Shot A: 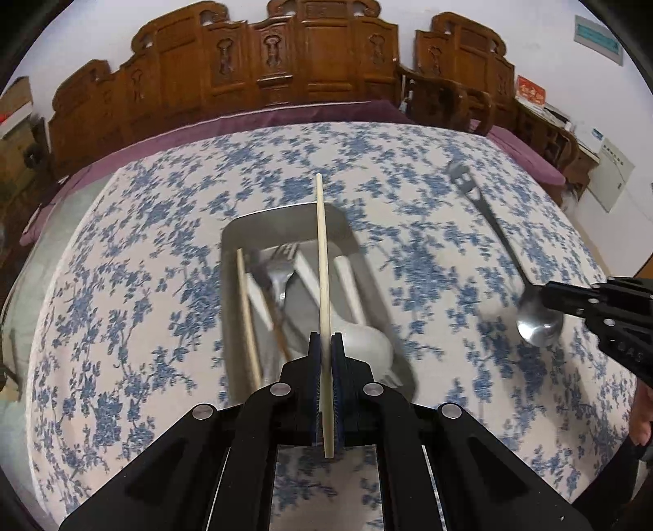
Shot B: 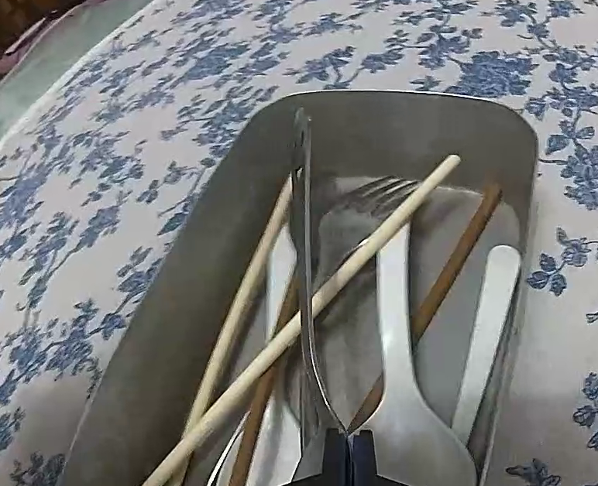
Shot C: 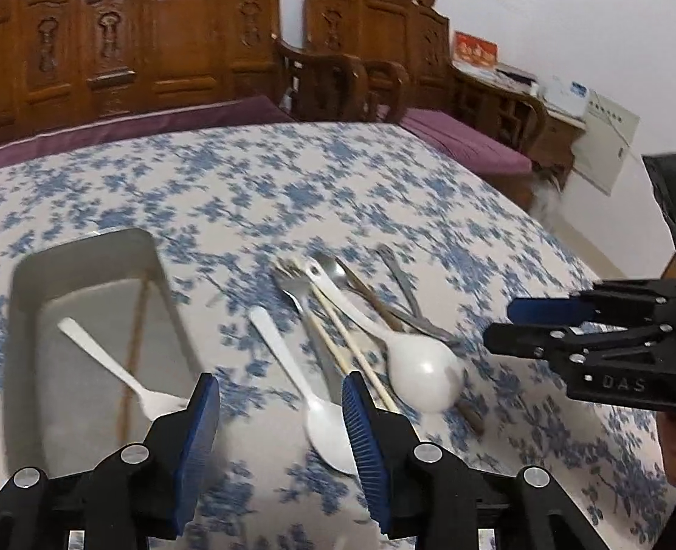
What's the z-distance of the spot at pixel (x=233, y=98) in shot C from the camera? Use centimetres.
About 115.9 cm.

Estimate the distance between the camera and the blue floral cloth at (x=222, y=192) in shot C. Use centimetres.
About 44.0 cm.

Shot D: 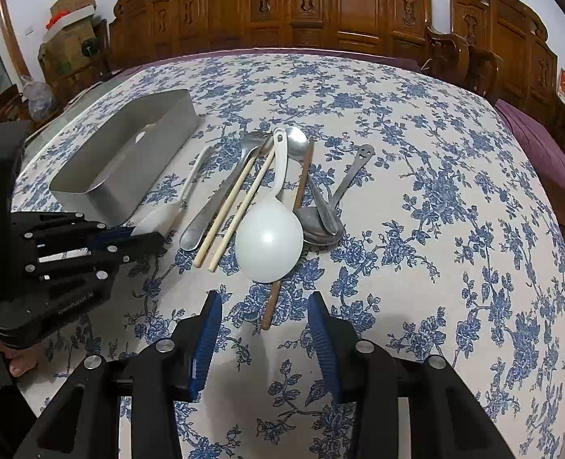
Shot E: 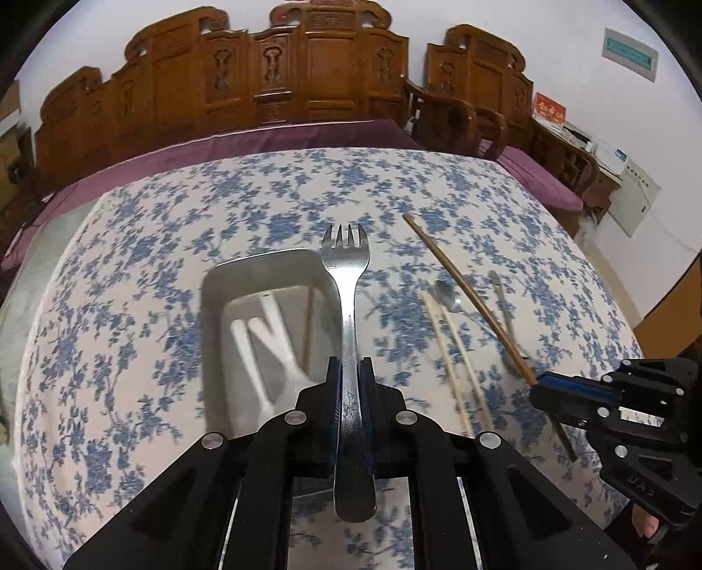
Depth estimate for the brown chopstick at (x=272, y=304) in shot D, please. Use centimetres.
About 16.2 cm.

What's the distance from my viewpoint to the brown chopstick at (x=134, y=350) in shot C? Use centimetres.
About 24.0 cm.

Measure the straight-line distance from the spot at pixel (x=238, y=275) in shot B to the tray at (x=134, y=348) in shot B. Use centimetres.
About 6.7 cm.

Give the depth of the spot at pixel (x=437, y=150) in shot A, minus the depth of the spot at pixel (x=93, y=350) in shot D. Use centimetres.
31.3 cm.

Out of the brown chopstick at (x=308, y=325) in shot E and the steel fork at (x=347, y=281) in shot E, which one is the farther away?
The brown chopstick.

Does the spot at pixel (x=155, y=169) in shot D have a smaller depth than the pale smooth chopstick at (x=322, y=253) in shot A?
No.

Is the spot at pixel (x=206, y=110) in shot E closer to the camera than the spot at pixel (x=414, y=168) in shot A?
No.

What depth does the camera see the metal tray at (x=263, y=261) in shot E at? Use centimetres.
About 25.5 cm.

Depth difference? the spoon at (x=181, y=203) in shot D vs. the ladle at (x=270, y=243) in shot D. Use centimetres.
About 5.2 cm.

